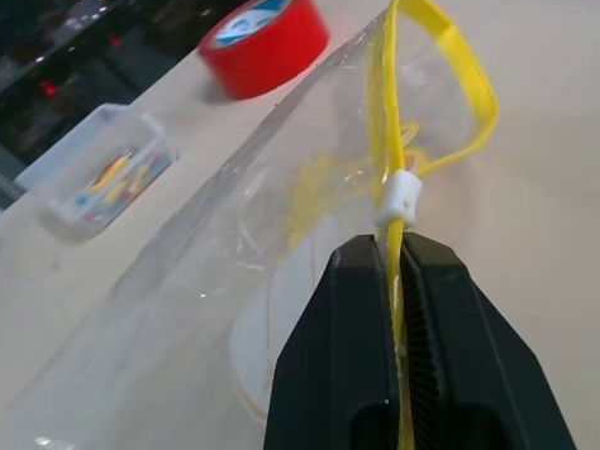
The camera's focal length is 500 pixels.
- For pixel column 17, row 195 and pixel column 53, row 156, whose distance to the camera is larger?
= pixel column 17, row 195
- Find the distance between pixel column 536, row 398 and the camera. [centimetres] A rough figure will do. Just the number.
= 6
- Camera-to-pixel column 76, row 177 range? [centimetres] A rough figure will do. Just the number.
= 44
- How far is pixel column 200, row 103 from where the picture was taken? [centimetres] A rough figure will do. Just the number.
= 47
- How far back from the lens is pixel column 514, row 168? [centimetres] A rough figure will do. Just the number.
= 21
